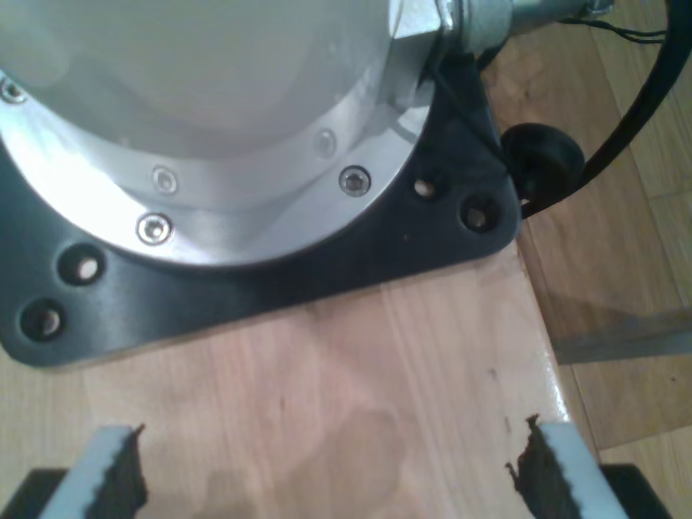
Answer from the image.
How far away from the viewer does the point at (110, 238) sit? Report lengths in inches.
Depth: 6.6 inches.
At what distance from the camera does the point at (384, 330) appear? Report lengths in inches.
Somewhere near 7.3 inches.
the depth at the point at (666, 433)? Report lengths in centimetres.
Around 92.8 centimetres.
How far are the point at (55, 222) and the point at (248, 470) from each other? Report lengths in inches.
About 3.3 inches, straight-line.
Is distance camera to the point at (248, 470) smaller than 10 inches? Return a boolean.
true
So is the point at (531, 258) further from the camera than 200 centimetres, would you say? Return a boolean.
false
